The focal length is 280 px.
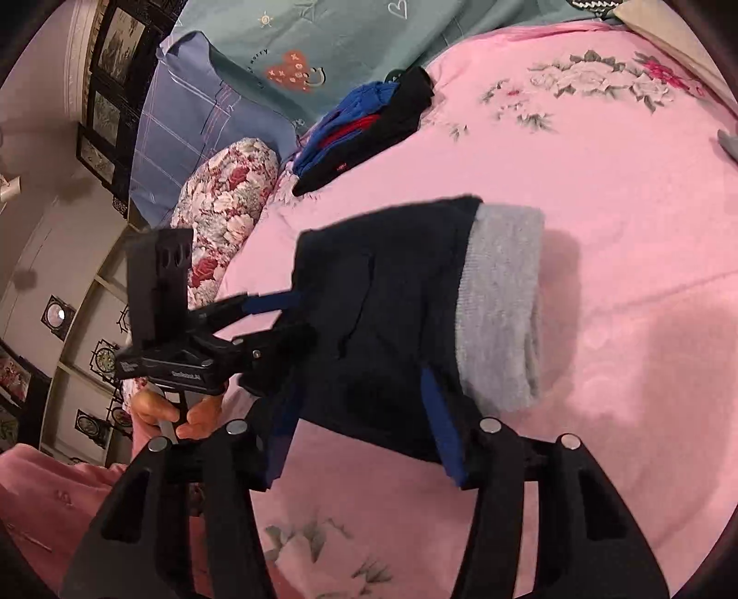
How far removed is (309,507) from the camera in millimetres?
147

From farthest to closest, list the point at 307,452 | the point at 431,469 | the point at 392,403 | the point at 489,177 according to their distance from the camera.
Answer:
the point at 489,177
the point at 307,452
the point at 392,403
the point at 431,469

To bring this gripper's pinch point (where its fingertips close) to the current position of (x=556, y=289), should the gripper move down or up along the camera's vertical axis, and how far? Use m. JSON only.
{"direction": "up", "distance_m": 0.043}

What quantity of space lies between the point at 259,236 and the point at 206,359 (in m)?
0.530

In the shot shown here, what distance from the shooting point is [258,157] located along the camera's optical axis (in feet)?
2.242

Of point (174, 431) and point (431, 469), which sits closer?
point (431, 469)

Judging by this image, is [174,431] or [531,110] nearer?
[174,431]

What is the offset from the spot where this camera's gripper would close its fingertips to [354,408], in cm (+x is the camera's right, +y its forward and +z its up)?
(-0.8, 3.9, -3.1)

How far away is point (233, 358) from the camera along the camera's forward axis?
5.88 inches

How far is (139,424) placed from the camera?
0.602ft

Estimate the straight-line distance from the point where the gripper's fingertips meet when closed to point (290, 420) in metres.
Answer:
0.046

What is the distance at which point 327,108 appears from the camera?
2.167ft

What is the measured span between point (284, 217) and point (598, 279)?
54.3cm

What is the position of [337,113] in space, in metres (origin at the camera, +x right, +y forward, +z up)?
(-0.050, 0.445, 0.349)

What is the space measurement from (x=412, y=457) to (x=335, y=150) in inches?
18.66

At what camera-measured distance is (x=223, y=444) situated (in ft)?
0.219

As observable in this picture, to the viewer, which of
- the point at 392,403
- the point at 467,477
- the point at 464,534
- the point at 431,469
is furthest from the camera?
the point at 392,403

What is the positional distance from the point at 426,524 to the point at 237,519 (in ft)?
0.344

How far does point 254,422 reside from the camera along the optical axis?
0.262ft

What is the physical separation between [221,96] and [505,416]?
0.976 meters

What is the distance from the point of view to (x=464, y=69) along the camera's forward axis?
350 mm

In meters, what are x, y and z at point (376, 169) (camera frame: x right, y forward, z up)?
(0.016, 0.387, 0.193)

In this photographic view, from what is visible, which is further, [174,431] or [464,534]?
[174,431]

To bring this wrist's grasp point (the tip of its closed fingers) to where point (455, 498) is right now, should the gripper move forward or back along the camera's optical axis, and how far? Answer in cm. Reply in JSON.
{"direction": "back", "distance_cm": 2.3}

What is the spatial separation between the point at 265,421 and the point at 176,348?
10.5 centimetres

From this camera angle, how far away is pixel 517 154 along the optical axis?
0.217 m

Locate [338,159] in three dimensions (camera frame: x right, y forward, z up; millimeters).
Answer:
(-45, 445, 243)
